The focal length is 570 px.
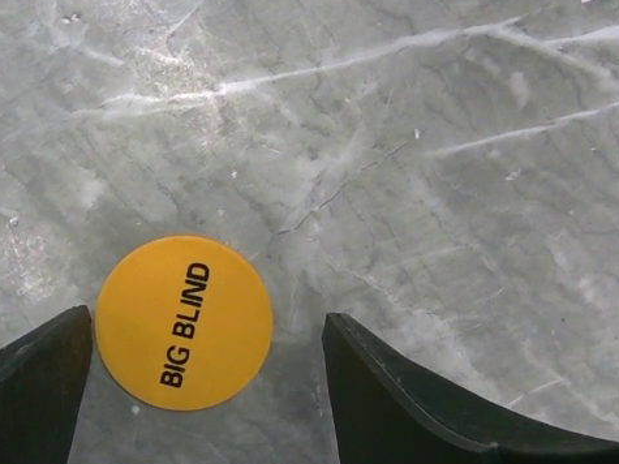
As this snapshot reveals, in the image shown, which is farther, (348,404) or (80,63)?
(80,63)

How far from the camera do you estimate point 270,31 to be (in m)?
0.150

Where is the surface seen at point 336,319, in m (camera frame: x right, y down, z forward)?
(0.006, 0.021, 0.139)

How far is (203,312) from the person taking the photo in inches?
5.45

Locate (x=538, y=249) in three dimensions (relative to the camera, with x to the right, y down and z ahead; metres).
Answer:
(0.063, 0.005, 0.168)

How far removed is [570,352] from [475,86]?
8.0 cm

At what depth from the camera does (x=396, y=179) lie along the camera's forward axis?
0.159 metres

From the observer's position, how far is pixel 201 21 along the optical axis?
146mm

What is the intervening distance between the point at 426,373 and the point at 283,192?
6.9 centimetres

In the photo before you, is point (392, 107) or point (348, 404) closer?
point (348, 404)

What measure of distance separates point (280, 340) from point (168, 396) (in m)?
0.035

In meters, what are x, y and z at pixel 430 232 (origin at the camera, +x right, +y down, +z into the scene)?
(0.033, 0.000, 0.162)

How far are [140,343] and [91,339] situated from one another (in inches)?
0.65

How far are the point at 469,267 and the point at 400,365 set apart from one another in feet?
0.222

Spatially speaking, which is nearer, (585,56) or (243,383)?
(243,383)

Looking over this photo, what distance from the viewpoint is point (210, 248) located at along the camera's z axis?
141mm

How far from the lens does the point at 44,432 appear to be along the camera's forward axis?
10.5cm

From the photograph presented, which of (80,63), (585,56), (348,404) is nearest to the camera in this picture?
(348,404)

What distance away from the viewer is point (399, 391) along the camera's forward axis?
9.2 centimetres

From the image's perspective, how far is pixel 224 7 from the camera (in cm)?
14.7

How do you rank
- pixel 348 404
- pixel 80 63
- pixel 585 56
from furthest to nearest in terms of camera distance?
pixel 585 56 > pixel 80 63 > pixel 348 404

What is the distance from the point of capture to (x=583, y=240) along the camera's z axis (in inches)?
6.71

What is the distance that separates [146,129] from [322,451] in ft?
0.336
